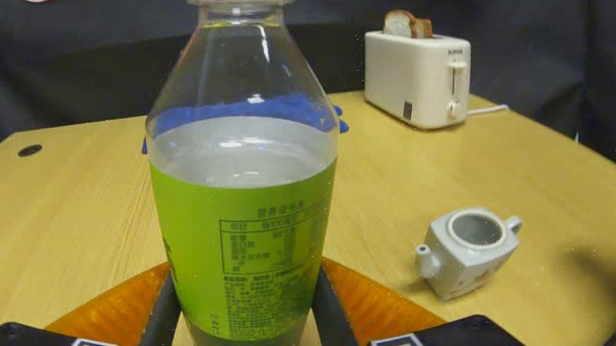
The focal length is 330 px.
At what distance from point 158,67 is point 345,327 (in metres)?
0.607

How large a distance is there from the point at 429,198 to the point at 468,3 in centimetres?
61.6

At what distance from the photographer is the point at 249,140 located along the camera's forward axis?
83 millimetres

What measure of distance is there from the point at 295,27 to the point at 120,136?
0.407 metres

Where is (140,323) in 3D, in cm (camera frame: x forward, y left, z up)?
(8.9, 5.3, -6.2)

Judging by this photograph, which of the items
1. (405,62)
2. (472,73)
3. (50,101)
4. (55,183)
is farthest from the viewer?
(472,73)

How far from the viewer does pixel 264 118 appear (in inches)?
3.30

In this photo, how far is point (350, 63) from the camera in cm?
62.8

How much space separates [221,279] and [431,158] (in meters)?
0.373

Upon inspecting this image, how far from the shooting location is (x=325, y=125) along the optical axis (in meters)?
0.094

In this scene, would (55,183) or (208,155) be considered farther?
(55,183)

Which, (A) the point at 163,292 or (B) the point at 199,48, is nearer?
(B) the point at 199,48

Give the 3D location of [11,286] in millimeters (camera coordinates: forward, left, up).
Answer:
(179, 253, -135)

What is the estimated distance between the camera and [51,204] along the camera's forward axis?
0.983ft

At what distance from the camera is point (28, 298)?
0.175m

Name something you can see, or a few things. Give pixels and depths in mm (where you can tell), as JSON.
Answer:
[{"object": "white teapot", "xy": [466, 251], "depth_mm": 177}, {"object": "water bottle", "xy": [241, 167]}]

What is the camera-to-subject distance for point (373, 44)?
0.520 meters

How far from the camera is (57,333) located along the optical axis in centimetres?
6.4
